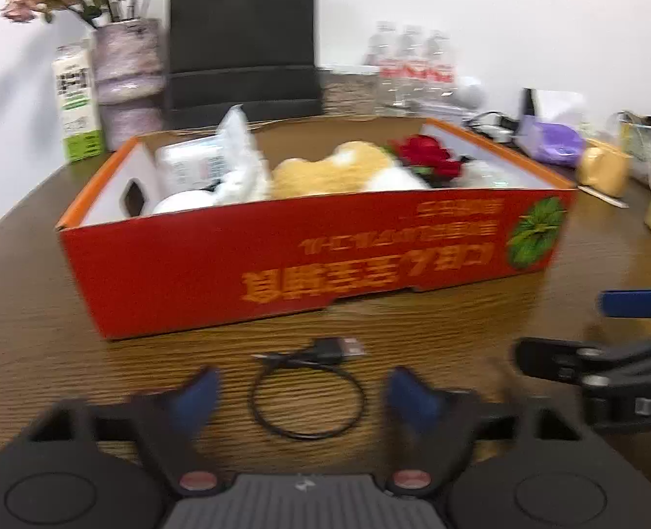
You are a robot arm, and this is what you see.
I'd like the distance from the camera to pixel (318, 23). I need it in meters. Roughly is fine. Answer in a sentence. In this image, the depth of pixel (318, 23) is roughly 0.62 meters.
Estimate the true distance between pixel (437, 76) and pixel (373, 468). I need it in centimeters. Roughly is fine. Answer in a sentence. Between pixel (437, 76) and pixel (373, 468), the distance is 76 centimeters.
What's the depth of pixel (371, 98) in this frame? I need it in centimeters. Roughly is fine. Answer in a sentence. From where the picture was taken, pixel (371, 98) is about 62 centimeters away.
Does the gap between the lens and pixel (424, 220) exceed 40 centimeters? no
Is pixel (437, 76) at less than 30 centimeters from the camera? no
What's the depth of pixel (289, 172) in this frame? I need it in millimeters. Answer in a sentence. The z-distance from the camera to pixel (289, 172) is 263 millimeters.
